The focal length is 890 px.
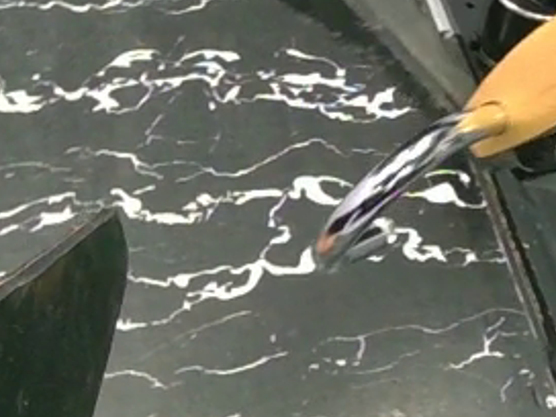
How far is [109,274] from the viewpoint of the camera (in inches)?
5.86

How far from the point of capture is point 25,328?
0.115m

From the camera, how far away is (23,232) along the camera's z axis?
1.595 feet

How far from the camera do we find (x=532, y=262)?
483mm

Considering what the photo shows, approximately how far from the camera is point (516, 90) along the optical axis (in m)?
0.174

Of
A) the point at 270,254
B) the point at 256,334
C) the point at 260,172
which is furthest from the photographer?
the point at 260,172

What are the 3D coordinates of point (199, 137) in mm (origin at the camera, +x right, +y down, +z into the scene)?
(-45, -42, 530)

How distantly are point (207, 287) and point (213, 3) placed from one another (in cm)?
22.5

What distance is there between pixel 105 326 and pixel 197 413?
0.954ft

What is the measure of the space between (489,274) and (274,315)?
4.68 inches

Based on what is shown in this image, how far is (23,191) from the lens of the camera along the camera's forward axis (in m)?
0.503

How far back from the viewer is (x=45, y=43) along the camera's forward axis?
57.5 cm

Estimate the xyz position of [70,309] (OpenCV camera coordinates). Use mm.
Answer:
(-29, 14, 130)

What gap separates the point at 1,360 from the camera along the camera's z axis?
0.109 m

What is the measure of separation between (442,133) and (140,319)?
306 mm

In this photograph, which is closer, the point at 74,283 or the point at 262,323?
the point at 74,283

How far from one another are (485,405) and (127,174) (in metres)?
0.233

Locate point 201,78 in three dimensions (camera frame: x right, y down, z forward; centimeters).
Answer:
(-4.7, -8.2, 56.1)

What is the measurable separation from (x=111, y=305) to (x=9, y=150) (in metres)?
0.393

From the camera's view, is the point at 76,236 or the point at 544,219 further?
the point at 544,219

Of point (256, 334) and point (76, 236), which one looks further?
point (256, 334)

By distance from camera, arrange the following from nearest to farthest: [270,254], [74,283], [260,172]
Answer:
1. [74,283]
2. [270,254]
3. [260,172]

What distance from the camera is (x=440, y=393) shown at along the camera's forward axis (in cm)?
43.6
